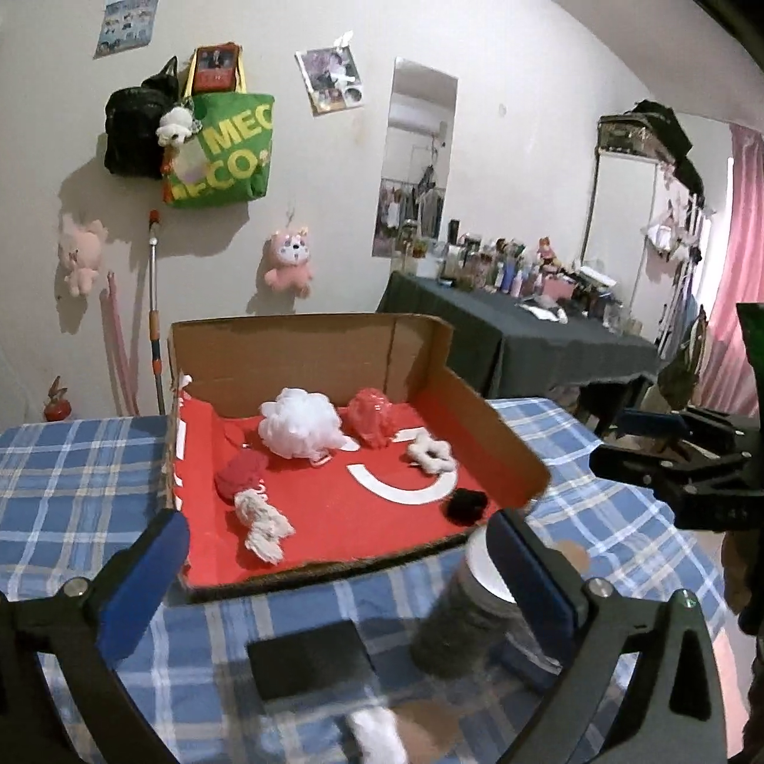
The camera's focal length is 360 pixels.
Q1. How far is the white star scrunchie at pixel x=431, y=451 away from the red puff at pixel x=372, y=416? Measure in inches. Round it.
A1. Somewhere around 3 in.

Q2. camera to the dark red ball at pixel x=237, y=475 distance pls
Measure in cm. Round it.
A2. Around 34 cm.

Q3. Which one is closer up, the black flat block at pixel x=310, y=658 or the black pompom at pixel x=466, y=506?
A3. Closer: the black flat block

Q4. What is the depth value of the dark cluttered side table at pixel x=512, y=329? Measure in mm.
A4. The camera is 892 mm from the dark cluttered side table at pixel x=512, y=329.

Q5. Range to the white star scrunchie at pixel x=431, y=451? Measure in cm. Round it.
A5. The depth is 43 cm.

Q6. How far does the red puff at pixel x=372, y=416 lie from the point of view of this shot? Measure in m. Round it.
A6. Around 0.43 m.

